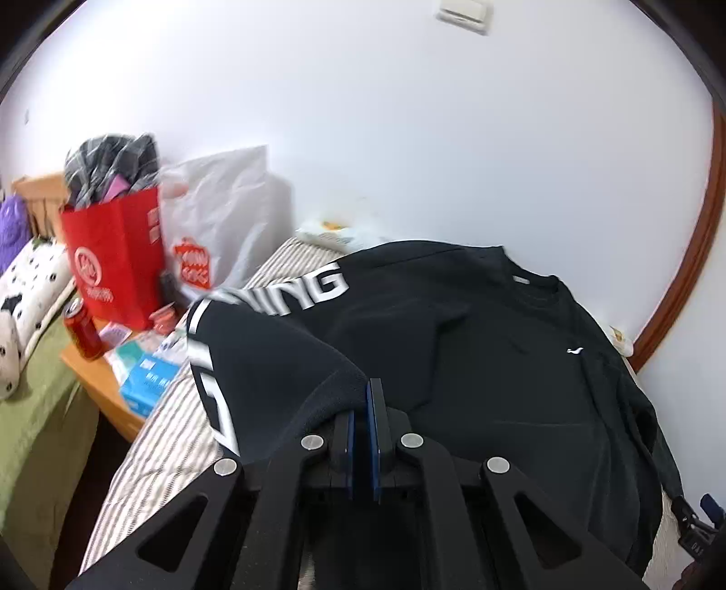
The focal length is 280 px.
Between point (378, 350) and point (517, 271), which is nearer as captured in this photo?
point (378, 350)

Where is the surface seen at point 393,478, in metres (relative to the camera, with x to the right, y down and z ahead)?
(0.010, 0.044, 0.064)

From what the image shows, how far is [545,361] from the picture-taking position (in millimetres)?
365

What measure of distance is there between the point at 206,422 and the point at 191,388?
0.132 ft

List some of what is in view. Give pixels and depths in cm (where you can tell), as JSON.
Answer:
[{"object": "wooden bedside table", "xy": [100, 386]}, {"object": "white bag", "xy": [218, 227], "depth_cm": 38.9}, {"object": "red bag", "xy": [114, 259]}, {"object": "blue box", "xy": [150, 381], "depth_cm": 31.0}, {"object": "red can", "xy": [84, 329]}, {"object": "green bed", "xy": [32, 431]}]

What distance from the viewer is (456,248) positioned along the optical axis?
1.458 feet

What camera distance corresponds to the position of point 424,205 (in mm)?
445

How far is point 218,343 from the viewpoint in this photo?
142mm

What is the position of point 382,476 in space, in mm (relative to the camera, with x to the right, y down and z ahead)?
(7, 43, 65)

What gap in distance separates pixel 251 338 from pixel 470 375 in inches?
10.03

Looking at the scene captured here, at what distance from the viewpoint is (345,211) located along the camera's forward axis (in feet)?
1.56

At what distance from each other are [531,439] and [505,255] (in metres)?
0.34

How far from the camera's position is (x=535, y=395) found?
0.30m

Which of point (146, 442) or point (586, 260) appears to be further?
point (586, 260)

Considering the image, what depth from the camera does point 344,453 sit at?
0.231 feet

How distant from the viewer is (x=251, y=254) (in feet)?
1.49

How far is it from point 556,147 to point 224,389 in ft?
1.87

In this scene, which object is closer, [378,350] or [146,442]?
[146,442]
